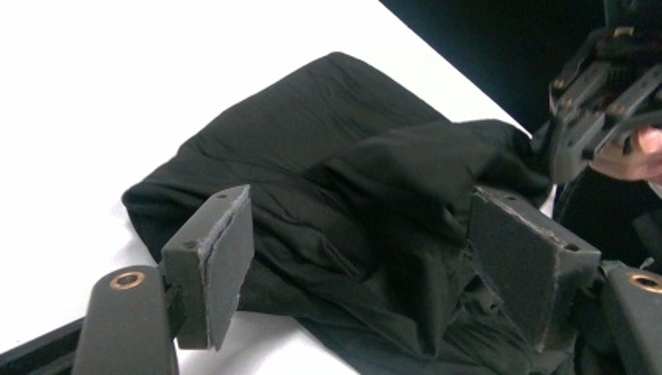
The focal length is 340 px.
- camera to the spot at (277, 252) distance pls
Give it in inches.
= 5.5
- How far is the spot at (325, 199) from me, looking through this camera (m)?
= 0.173
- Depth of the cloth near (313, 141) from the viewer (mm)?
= 197
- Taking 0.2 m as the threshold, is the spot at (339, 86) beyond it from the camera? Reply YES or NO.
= YES
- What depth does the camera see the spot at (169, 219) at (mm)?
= 112
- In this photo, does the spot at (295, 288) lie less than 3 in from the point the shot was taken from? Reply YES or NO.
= NO
